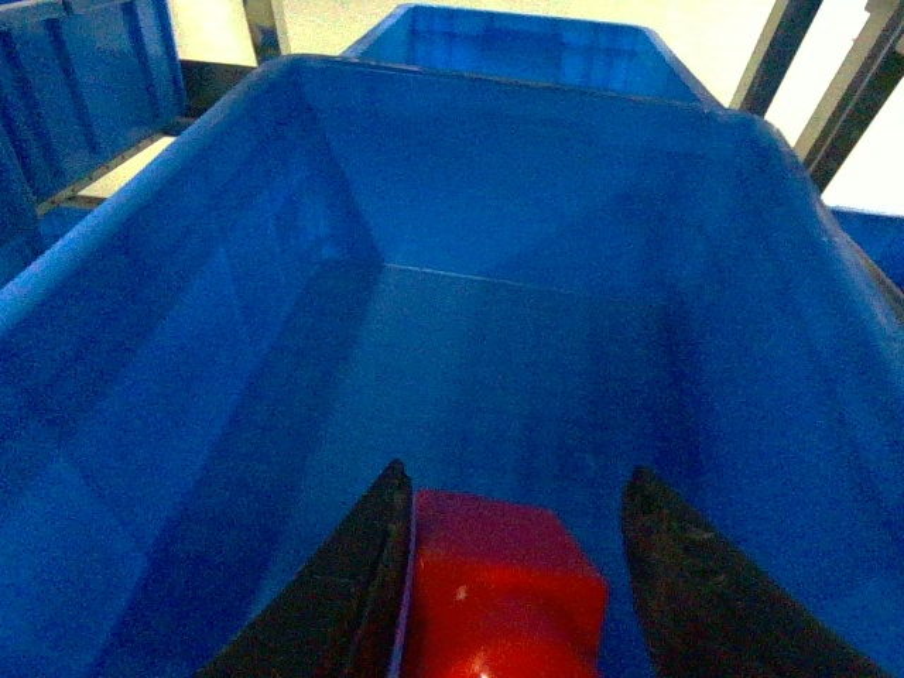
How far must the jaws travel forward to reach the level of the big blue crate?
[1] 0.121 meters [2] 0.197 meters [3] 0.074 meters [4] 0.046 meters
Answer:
2
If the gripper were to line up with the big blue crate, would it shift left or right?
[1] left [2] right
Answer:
1
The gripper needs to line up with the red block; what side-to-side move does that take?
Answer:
Left 0.002 meters.
